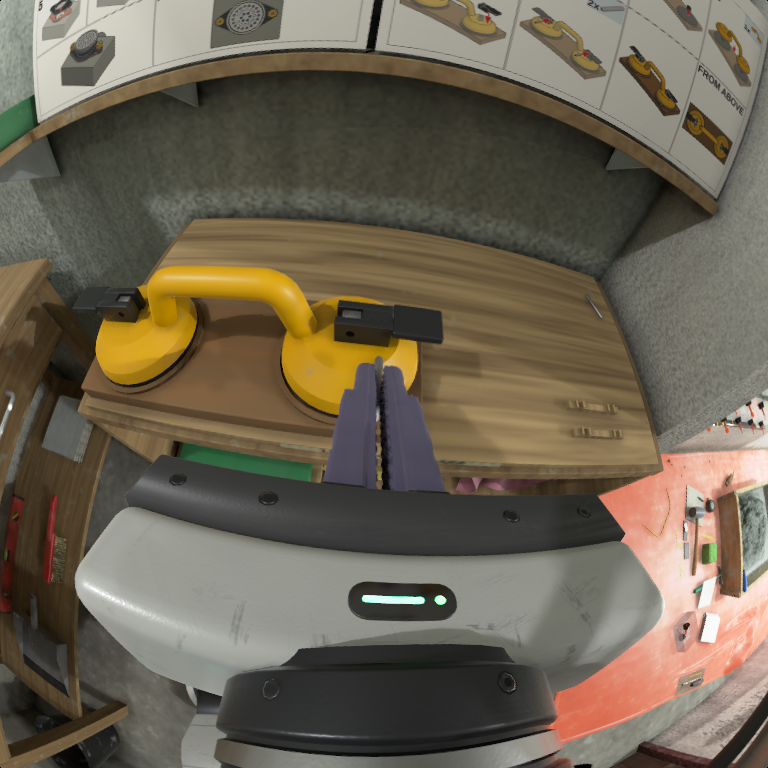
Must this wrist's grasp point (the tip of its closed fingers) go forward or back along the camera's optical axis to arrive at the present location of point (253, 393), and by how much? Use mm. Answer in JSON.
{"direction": "forward", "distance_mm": 51}

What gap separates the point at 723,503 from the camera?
1099 mm

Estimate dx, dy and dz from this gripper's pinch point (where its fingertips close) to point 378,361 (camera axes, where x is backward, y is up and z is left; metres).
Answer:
(-0.010, 0.014, 0.000)

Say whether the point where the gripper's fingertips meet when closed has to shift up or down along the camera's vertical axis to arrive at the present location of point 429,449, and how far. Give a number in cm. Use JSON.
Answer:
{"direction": "down", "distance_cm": 2.5}

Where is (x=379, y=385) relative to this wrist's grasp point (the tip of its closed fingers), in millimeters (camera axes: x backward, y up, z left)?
(-1, -2, -1)

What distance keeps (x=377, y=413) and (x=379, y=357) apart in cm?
4.1

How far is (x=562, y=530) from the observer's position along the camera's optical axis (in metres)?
0.068

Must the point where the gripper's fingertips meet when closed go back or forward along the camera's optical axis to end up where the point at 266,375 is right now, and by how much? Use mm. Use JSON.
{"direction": "forward", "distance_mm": 61}

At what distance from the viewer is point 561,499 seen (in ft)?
0.261

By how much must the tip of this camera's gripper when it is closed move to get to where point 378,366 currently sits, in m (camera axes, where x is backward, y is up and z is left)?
(-0.008, 0.010, 0.000)

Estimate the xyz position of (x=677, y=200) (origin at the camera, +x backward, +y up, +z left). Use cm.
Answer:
(-27.6, 26.1, -41.7)

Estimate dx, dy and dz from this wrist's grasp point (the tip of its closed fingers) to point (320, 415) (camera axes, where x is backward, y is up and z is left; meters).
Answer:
(-0.045, -0.026, 0.046)

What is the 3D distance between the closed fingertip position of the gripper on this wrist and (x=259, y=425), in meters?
0.119

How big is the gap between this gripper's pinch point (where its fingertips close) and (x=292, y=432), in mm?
103

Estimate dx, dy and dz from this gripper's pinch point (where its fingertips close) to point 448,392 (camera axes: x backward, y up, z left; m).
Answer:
(-0.101, -0.009, -0.066)

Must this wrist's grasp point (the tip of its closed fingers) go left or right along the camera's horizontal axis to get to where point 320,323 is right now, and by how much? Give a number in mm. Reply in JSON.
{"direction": "left", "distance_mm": 46}

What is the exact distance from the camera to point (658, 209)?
319mm

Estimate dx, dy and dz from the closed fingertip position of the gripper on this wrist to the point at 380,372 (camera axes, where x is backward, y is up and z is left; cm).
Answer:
(-0.6, 0.6, -0.2)
